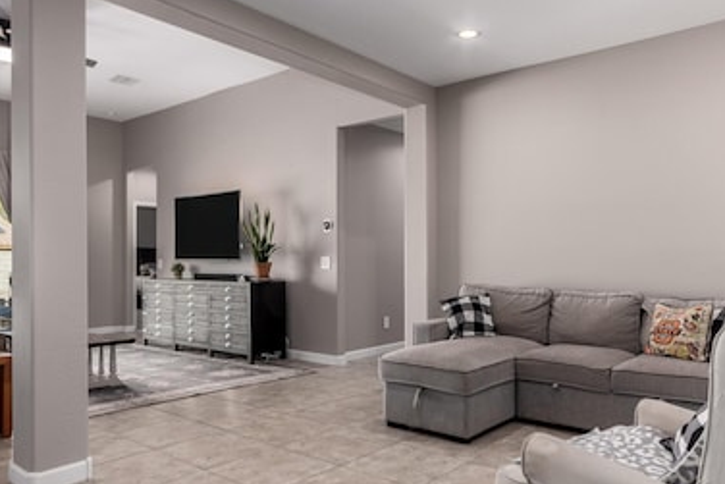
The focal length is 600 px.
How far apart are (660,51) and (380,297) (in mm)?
3788

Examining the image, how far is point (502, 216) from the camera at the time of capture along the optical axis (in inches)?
207

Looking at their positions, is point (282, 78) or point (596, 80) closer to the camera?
point (596, 80)

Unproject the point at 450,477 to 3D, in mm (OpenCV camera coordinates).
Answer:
(454, 1215, 3069)

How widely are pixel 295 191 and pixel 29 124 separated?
12.7 ft

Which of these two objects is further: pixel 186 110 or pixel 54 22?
pixel 186 110

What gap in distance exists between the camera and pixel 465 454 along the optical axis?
3447mm

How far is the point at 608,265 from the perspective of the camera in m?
4.66

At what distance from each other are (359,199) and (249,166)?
146 cm

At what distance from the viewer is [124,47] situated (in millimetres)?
5644

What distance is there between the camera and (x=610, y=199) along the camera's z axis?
4668 mm

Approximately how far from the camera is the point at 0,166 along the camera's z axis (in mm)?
7407

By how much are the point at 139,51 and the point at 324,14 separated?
2532 millimetres

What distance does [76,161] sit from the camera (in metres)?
3.02

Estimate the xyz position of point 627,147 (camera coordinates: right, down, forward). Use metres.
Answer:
(2.03, -0.72, 4.59)

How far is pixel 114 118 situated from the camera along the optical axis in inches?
339

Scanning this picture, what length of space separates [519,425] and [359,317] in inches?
109

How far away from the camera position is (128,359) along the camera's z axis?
21.5 ft

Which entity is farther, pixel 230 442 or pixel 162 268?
pixel 162 268

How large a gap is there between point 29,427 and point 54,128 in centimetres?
144

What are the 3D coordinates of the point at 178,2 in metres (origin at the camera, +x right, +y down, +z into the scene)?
(-1.08, -1.40, 3.54)

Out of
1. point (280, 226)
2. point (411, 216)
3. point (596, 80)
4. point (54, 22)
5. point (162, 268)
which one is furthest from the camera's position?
point (162, 268)

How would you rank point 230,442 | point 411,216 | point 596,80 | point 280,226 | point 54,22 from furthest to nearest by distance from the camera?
point 280,226, point 411,216, point 596,80, point 230,442, point 54,22
